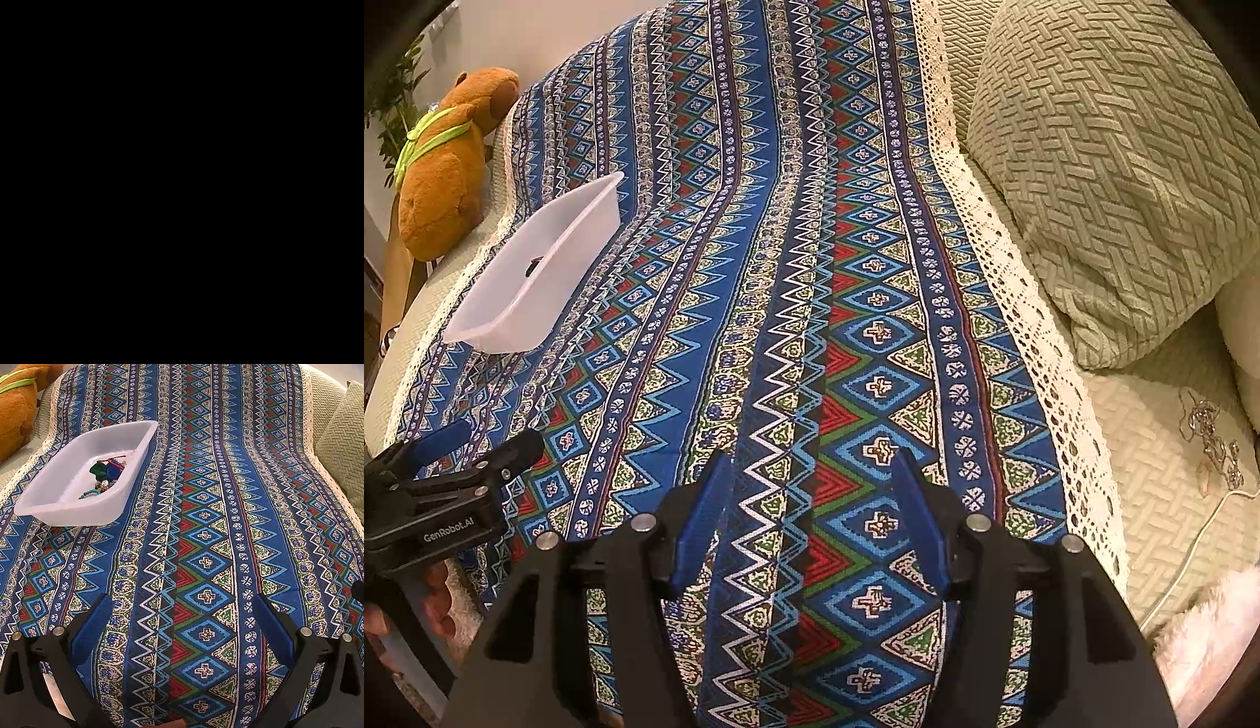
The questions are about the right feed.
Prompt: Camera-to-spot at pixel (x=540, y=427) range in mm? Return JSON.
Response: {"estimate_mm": 203}

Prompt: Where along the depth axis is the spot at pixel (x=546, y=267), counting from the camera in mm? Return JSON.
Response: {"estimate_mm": 249}

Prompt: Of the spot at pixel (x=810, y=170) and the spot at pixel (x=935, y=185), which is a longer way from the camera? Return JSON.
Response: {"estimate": "spot at pixel (x=810, y=170)"}

